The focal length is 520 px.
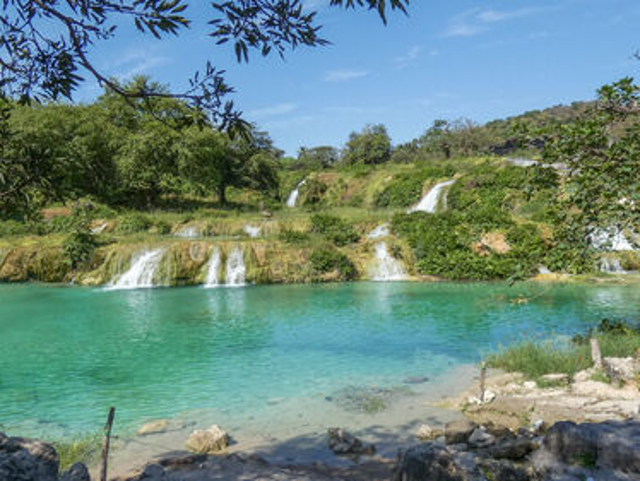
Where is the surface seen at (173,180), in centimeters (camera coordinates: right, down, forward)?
(-1215, -516, 4341)

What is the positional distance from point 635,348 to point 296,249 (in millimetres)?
18696

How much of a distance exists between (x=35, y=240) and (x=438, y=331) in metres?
23.2

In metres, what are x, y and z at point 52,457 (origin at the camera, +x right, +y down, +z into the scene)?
(-3.16, 2.53, 6.60)

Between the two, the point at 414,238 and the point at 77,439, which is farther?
the point at 414,238

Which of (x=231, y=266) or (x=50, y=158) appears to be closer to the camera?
(x=50, y=158)

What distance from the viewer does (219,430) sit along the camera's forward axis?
345 inches

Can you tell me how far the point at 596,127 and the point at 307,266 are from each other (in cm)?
1888

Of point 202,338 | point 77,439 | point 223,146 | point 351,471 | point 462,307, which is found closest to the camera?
point 351,471

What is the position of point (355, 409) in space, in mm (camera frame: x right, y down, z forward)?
(677, 3121, 10066)

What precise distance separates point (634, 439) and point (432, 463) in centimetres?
166

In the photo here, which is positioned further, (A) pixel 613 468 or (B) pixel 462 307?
(B) pixel 462 307

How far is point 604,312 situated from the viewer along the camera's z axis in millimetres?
17199

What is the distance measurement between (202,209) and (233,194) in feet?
35.8

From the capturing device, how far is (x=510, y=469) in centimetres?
520

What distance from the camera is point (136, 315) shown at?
19.0 m

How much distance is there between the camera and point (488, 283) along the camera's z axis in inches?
978

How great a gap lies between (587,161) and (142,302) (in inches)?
692

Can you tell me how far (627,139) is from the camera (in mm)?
10132

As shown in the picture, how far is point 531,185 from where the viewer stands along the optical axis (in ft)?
34.8

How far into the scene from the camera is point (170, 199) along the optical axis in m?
46.9

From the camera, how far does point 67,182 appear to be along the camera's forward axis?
4.90 metres

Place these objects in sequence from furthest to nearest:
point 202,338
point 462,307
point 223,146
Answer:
point 223,146 → point 462,307 → point 202,338
